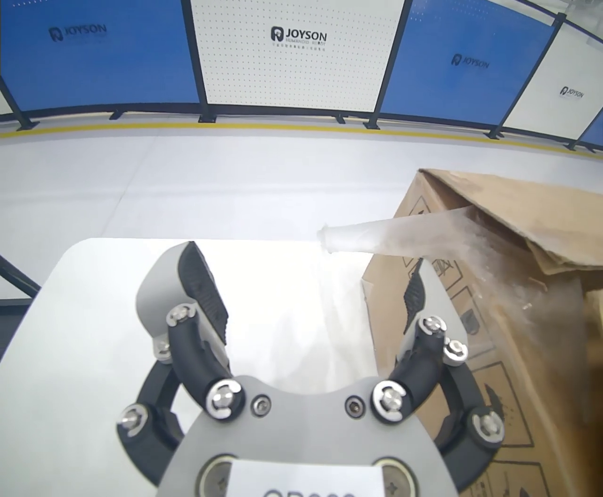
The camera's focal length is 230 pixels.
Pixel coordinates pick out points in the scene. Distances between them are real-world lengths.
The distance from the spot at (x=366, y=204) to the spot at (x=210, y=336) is 4.4 ft.
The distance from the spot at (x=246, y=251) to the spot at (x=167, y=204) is 3.7 ft.
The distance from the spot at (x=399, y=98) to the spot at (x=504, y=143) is 4.2 ft.
